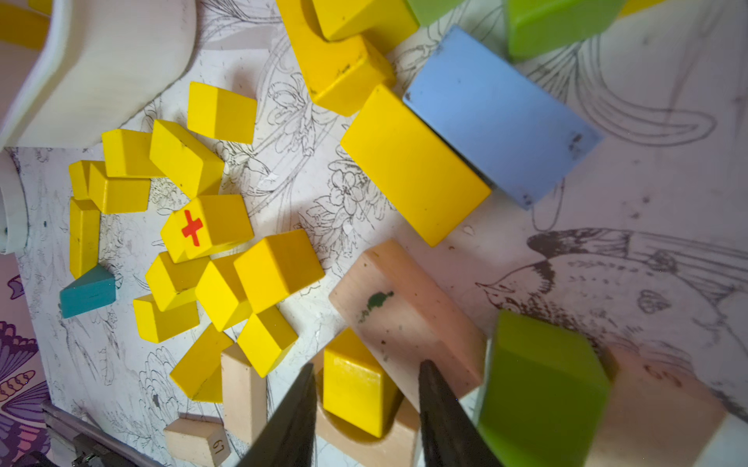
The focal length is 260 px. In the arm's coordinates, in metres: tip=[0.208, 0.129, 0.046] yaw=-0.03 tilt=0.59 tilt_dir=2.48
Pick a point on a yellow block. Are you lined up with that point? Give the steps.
Yellow block: pixel (356, 388)
Spot straight below the gripper: (382, 360)
Offset right in the picture ~ -0.013 m
Offset up in the picture ~ -0.015 m
Picture right, in the arm's axes = (cos(yaw), sin(yaw)) = (cos(-0.03), sin(-0.03)) = (1.000, -0.030)
Picture up, in the arm's axes = (-sin(yaw), cos(yaw)) = (0.030, 1.000)
Move = offset right * picture right + offset up * picture up = -0.013 * (1.000, -0.030) + (-0.015) * (0.030, 1.000) = (-0.013, -0.015) m
New position = tip + move = (0.208, 0.129) + (-0.013, -0.015) = (0.195, 0.114) m
Length of the move = sqrt((-0.013)**2 + (-0.015)**2) = 0.01985 m
Lined up (within 0.02 m)? 0.01985 < 0.02, so yes
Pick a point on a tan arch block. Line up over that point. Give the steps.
Tan arch block: pixel (365, 445)
Spot straight below the gripper: (382, 360)
Offset right in the picture ~ -0.008 m
Offset up in the picture ~ -0.039 m
Picture right, in the arm's axes = (cos(yaw), sin(yaw)) = (cos(-0.03), sin(-0.03)) = (1.000, -0.030)
Picture up, in the arm's axes = (-sin(yaw), cos(yaw)) = (0.030, 1.000)
Move = offset right * picture right + offset up * picture up = -0.008 * (1.000, -0.030) + (-0.039) * (0.030, 1.000) = (-0.009, -0.039) m
New position = tip + move = (0.208, 0.129) + (-0.009, -0.039) = (0.199, 0.090) m
Length of the move = sqrt((-0.009)**2 + (-0.039)**2) = 0.040 m
Lined up before moving (within 0.02 m)? 0.040 >= 0.02, so no
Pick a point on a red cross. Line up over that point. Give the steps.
Red cross: pixel (192, 228)
Spot straight below the gripper: (382, 360)
Offset right in the picture ~ -0.122 m
Offset up in the picture ~ 0.042 m
Picture right, in the arm's axes = (cos(yaw), sin(yaw)) = (cos(-0.03), sin(-0.03)) = (1.000, -0.030)
Picture up, in the arm's axes = (-sin(yaw), cos(yaw)) = (0.030, 1.000)
Move = offset right * picture right + offset up * picture up = -0.122 * (1.000, -0.030) + 0.042 * (0.030, 1.000) = (-0.121, 0.046) m
New position = tip + move = (0.208, 0.129) + (-0.121, 0.046) = (0.087, 0.175) m
Length of the move = sqrt((-0.121)**2 + 0.046**2) = 0.129 m
Lined up before moving (within 0.02 m)? 0.129 >= 0.02, so no
